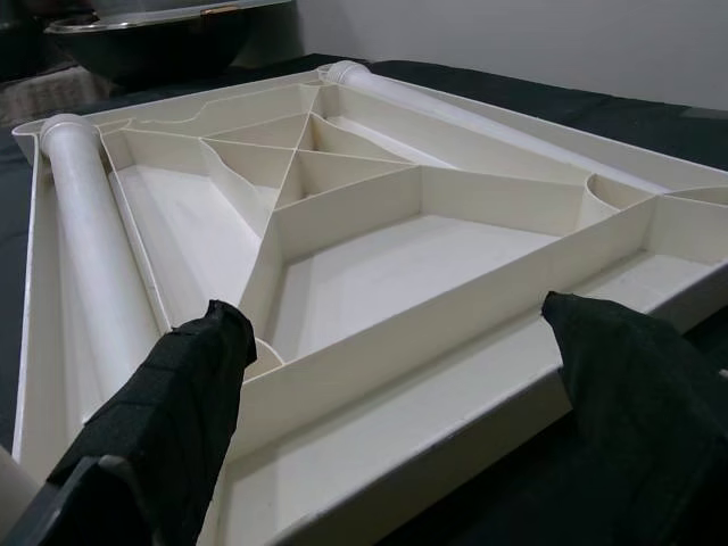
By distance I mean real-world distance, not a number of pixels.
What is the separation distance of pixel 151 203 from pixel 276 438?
240 millimetres

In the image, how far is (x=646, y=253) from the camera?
0.238 meters

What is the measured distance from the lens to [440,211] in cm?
29.5

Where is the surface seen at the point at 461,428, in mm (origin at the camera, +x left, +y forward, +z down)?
(-24, 124, 41)

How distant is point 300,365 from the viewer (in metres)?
0.154

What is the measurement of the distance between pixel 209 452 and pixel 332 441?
3.32 inches

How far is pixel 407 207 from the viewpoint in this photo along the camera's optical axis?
0.291 m

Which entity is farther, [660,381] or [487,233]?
[487,233]

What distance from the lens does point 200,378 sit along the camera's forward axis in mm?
77

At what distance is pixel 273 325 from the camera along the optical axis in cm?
21.3

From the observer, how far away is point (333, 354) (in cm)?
15.9

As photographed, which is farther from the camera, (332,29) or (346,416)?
(332,29)

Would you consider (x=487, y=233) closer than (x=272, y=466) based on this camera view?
No

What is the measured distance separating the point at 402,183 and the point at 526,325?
0.128 metres

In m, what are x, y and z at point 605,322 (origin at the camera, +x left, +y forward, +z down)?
(-0.041, 0.082, 0.009)

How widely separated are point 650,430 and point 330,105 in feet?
1.567

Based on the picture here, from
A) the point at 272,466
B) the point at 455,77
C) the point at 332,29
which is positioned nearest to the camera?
the point at 272,466

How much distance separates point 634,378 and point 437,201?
228mm

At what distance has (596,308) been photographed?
0.286ft

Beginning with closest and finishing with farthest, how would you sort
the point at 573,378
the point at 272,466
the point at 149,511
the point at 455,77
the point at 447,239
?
the point at 149,511 < the point at 573,378 < the point at 272,466 < the point at 447,239 < the point at 455,77

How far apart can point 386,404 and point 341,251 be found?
4.66 inches

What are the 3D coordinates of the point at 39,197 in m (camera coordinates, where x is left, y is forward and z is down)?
(0.216, 0.305, -0.049)

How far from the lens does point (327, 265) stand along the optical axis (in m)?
0.253
